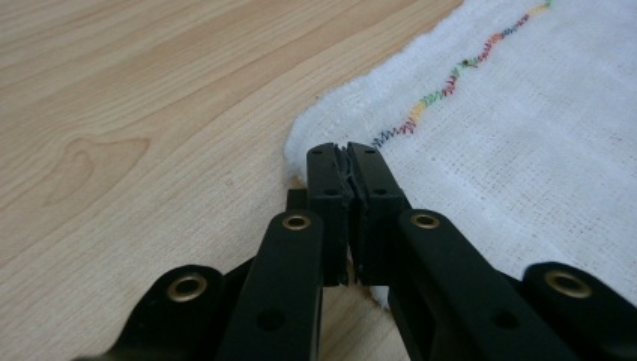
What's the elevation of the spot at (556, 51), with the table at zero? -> 0 millimetres.
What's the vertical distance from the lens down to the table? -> 106 millimetres.
